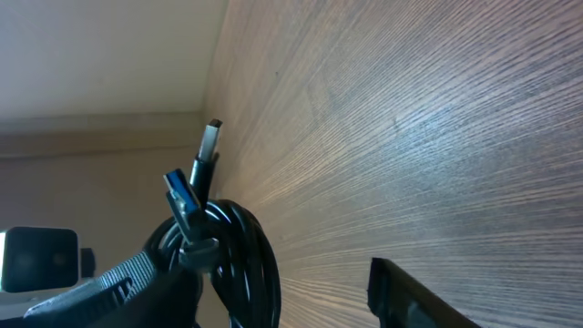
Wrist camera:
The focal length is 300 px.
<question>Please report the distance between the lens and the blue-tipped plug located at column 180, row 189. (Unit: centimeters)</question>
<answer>It's 13.1cm away.</answer>
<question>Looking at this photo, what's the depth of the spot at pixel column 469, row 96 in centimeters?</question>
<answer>17.3cm or so.</answer>
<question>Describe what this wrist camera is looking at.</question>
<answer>The view is tilted and mostly shows a brown wood-grain surface, with a plain pale area at the upper left. A bundled black cord with metal-ended connectors, one of them partly blue, is at the lower left beside a grey ribbed object. Dark, blurry gripper tips show along the bottom edge.</answer>
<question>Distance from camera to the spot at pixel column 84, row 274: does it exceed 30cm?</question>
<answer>nope</answer>
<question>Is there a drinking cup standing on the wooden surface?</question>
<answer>No, there isn't a cup.</answer>
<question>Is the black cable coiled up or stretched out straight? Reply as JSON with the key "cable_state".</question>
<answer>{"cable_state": "coiled"}</answer>
